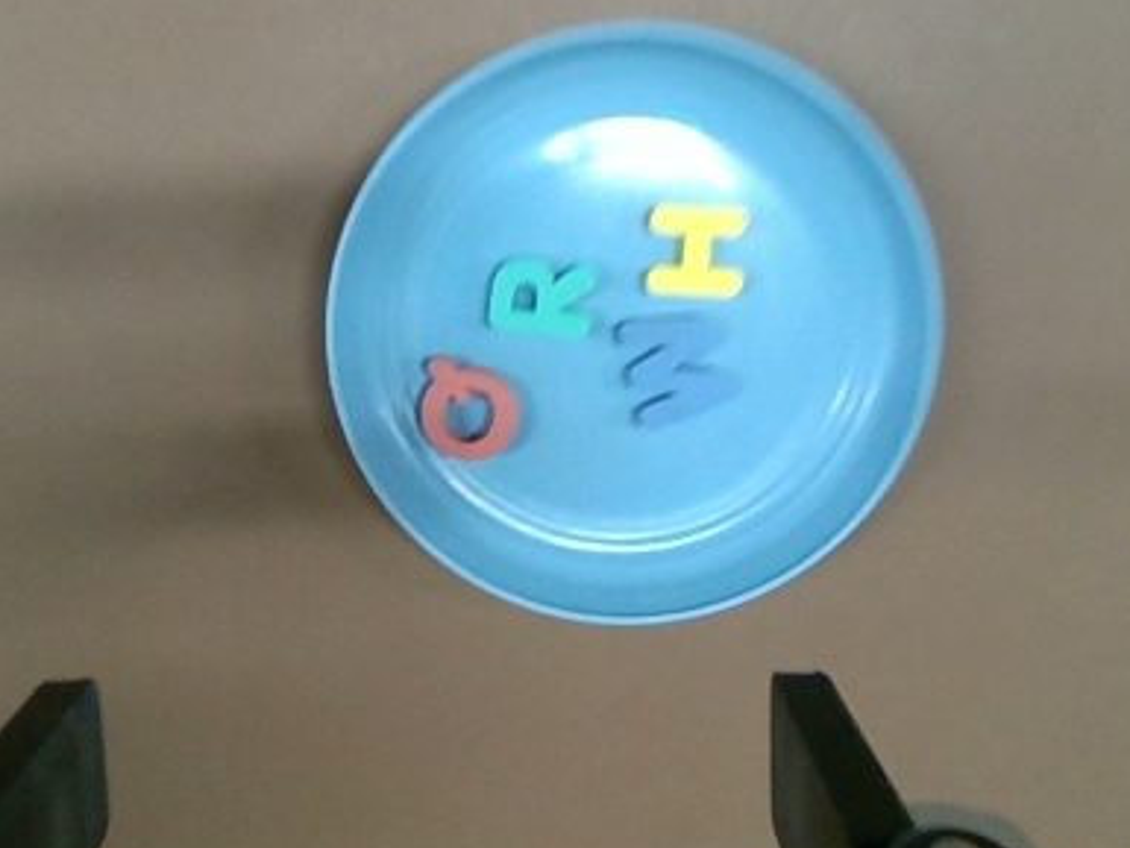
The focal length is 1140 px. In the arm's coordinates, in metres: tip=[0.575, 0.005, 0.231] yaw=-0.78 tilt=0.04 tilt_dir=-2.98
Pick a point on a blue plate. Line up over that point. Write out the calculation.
Blue plate: pixel (635, 303)
Going straight down, the gripper lands at: (490, 356)
Gap right in the image ≈ 0.049 m
Gap up in the image ≈ 0.017 m
Image right, in the arm's axes = (cos(yaw), sin(yaw)) = (cos(-0.78), sin(-0.78)) = (0.711, -0.703)
Image up, in the arm's axes = (-sin(yaw), cos(yaw)) = (0.703, 0.711)
Move = gap right × image right + gap up × image up = 0.049 × (0.711, -0.703) + 0.017 × (0.703, 0.711) = (0.047, -0.022) m
Goal = tip + move = (0.575, 0.005) + (0.047, -0.022) = (0.622, -0.017) m
Length of the move = √(0.047² + (-0.022)²) = 0.052 m
Lined up to begin with (within 0.02 m)? 0.052 ≥ 0.02, so no
